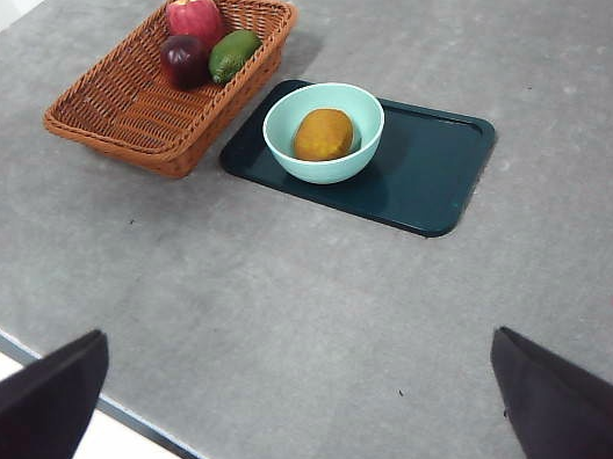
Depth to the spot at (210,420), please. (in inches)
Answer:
About 16.1 inches.
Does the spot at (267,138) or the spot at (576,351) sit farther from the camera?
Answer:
The spot at (267,138) is more distant.
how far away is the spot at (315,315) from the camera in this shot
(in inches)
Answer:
Its depth is about 17.8 inches.
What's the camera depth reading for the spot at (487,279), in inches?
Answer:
Somewhere near 17.8 inches.
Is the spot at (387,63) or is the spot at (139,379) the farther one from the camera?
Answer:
the spot at (387,63)
